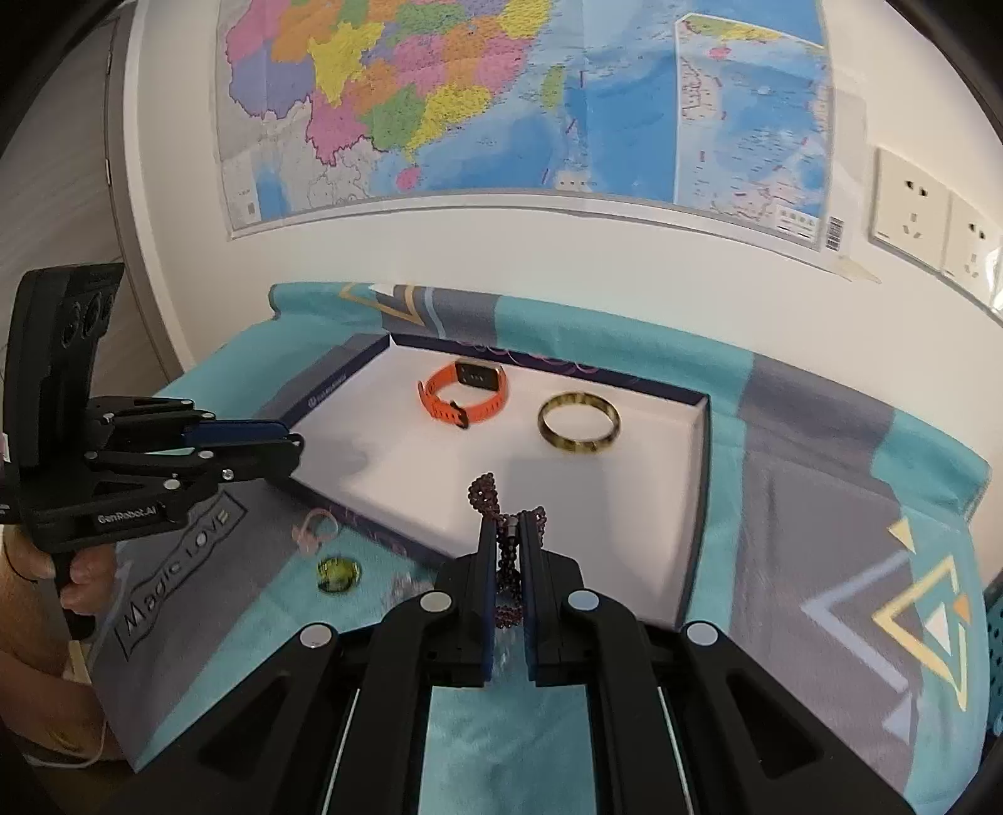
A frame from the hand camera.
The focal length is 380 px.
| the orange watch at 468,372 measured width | 6.7 cm |
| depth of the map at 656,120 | 21.5 cm |
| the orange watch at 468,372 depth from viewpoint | 31.7 cm |
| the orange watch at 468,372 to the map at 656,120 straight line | 27.3 cm |
